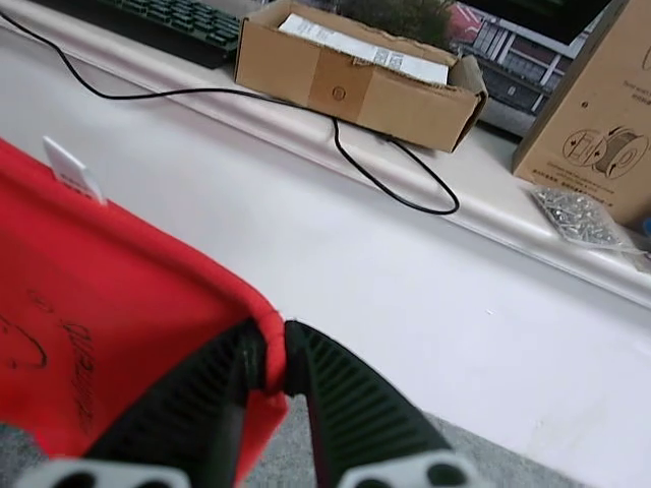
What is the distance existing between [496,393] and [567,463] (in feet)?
0.393

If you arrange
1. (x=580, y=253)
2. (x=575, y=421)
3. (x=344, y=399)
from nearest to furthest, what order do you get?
1. (x=344, y=399)
2. (x=580, y=253)
3. (x=575, y=421)

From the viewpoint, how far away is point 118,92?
422mm

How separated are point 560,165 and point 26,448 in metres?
0.522

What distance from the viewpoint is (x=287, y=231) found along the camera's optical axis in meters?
0.450

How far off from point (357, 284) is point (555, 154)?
8.50 inches

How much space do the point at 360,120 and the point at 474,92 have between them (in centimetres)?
9.3

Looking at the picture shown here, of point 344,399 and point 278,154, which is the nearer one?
point 344,399

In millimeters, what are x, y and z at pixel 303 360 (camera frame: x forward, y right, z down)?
(112, -4, 30)

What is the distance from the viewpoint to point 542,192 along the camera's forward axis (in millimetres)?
417

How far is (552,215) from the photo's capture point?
0.402 metres

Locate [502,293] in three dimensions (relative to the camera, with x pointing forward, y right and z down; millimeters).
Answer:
(428, 170, 51)

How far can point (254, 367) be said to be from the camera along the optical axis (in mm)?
114

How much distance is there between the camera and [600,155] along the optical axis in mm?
403

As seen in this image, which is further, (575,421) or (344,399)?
(575,421)

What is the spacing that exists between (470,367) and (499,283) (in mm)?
106

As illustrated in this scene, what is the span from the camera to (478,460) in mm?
494

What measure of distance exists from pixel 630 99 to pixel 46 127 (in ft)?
1.734

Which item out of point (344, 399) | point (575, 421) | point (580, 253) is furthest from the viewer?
point (575, 421)

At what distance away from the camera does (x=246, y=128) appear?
1.312 ft

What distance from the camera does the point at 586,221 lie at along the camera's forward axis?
1.316 ft

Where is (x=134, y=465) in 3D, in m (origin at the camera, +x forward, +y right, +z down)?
(0.076, -0.030, 0.037)

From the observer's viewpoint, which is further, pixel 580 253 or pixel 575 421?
pixel 575 421
